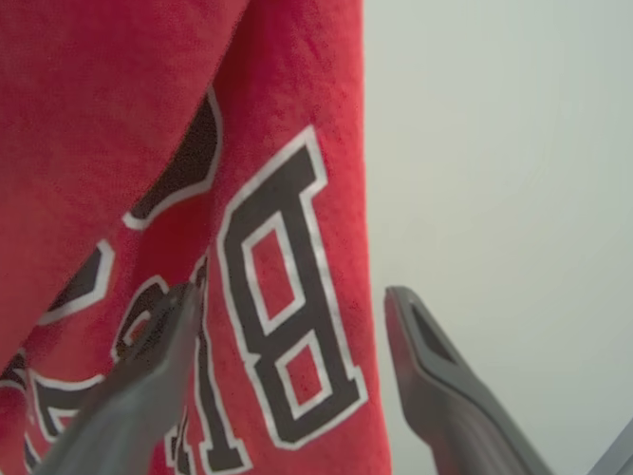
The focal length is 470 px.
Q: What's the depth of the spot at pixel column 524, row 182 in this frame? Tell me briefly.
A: Roughly 545 mm from the viewpoint.
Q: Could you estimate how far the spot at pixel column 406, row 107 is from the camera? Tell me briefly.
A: About 547 mm from the camera.
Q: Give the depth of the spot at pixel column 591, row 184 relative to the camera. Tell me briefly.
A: 530 mm, roughly.
